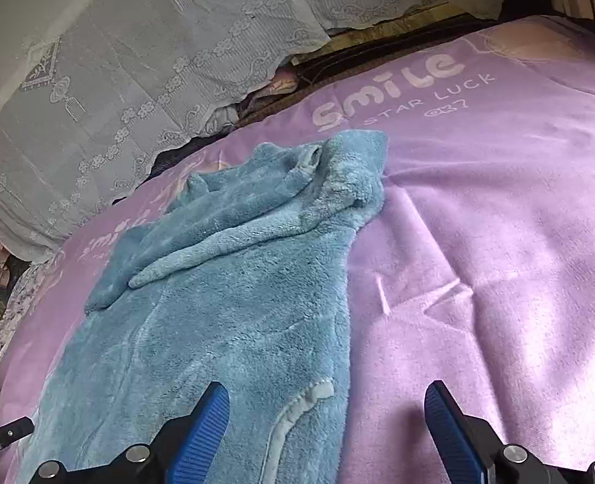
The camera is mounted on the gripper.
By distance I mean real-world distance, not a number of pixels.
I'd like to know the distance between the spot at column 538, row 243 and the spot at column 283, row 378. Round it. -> 15 centimetres.
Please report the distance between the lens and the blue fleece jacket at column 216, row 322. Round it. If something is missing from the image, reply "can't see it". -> 20 centimetres.
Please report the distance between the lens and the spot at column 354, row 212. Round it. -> 22 centimetres.
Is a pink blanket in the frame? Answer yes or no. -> Yes.
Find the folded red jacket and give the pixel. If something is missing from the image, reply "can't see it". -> can't see it
